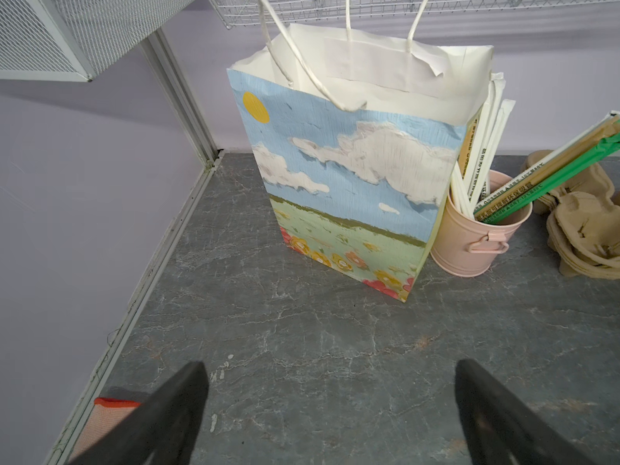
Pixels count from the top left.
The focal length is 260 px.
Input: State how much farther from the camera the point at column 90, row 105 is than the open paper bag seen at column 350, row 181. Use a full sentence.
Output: The depth offset of the point at column 90, row 105 relative to the open paper bag seen at column 350, row 181 is 15.8 centimeters.
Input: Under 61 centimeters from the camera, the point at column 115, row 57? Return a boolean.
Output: true
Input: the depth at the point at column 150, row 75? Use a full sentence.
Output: Looking through the camera, the point at column 150, row 75 is about 50.0 centimeters away.
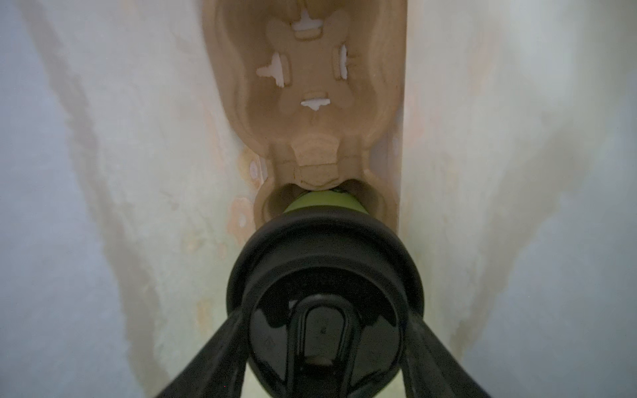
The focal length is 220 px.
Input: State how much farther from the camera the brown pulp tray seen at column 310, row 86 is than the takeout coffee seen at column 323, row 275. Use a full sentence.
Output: The depth offset of the brown pulp tray seen at column 310, row 86 relative to the takeout coffee seen at column 323, row 275 is 6.8 centimeters.
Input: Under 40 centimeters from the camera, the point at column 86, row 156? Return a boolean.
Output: true
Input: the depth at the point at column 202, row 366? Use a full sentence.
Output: Looking through the camera, the point at column 202, row 366 is about 6.8 centimeters away.
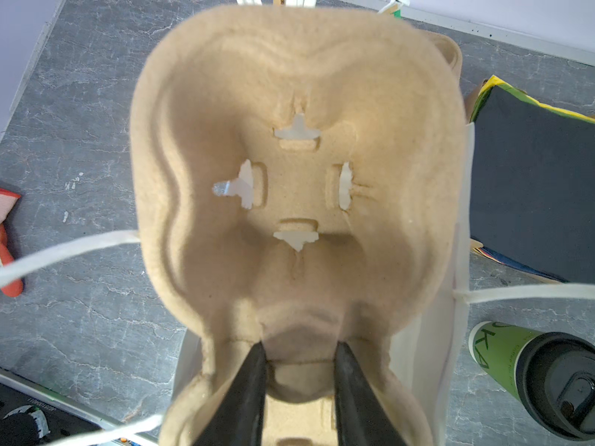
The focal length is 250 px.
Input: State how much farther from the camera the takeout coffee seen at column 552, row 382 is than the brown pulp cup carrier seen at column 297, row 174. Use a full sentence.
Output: The depth offset of the takeout coffee seen at column 552, row 382 relative to the brown pulp cup carrier seen at column 297, row 174 is 12.6 centimeters.
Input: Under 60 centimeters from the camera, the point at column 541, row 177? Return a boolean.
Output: true
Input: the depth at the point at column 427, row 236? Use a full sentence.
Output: Looking through the camera, the point at column 427, row 236 is about 8.2 centimeters away.
